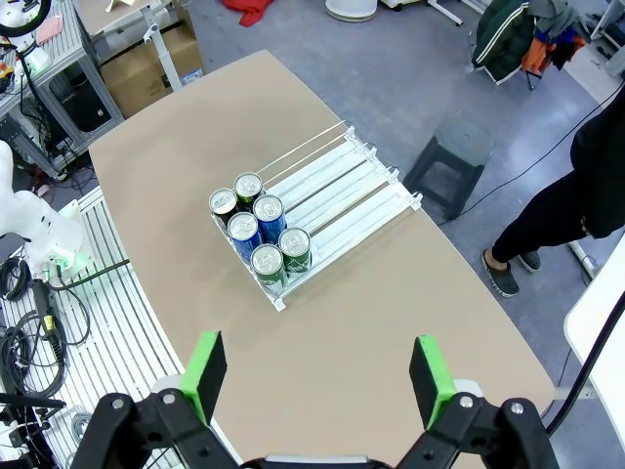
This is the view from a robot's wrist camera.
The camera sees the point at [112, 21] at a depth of 1.17 m.
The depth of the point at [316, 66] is 2.08 m.
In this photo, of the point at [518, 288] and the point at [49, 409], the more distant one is the point at [518, 288].
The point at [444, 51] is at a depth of 2.20 m.
